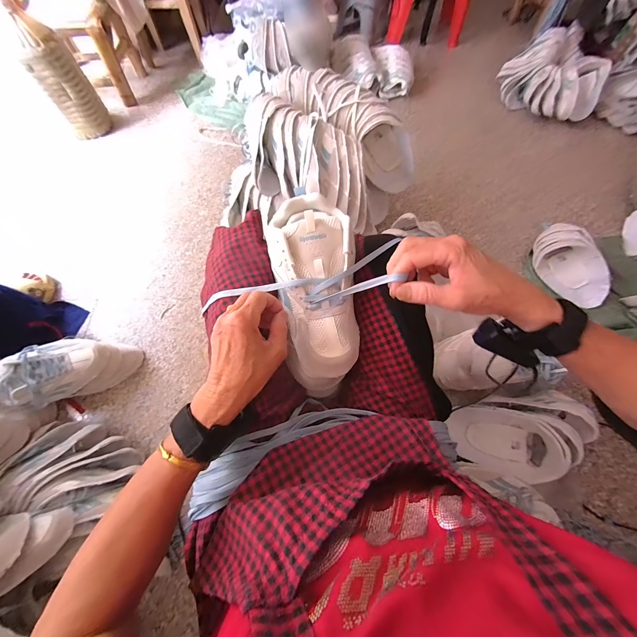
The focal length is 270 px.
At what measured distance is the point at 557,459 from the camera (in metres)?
0.57

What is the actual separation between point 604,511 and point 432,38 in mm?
2123

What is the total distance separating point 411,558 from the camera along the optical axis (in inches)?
7.38

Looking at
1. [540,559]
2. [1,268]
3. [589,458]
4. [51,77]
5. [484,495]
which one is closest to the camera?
[540,559]

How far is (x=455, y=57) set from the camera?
4.943ft

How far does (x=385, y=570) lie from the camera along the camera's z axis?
0.589 feet

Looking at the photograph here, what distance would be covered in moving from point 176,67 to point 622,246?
2.15m

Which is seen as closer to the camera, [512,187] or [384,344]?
[384,344]

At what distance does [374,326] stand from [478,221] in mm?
919

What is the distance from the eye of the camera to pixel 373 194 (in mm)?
922

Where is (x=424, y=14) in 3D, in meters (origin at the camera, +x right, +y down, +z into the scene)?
(0.553, -1.582, 1.403)

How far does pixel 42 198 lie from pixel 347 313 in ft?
4.54

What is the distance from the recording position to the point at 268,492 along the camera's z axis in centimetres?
27.6

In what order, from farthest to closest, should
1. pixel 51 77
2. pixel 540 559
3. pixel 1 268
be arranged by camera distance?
pixel 51 77 → pixel 1 268 → pixel 540 559

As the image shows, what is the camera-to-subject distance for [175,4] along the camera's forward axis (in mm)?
1186

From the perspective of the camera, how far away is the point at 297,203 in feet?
1.22

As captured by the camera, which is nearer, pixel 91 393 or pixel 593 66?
pixel 91 393

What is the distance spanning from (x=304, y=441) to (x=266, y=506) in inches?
3.17

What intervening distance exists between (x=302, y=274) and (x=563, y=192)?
1.25 meters

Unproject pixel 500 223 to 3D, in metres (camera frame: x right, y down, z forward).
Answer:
(0.677, -0.355, 1.003)

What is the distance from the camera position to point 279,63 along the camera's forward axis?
103.0 centimetres

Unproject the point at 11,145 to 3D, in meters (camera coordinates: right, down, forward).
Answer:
(-1.348, -0.758, 1.183)
